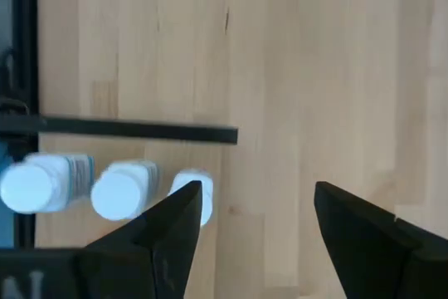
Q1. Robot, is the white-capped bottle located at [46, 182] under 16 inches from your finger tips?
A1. Yes

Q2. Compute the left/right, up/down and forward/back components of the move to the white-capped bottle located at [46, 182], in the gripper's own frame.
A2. 6.2 inches to the left / 1.7 inches down / 3.7 inches forward

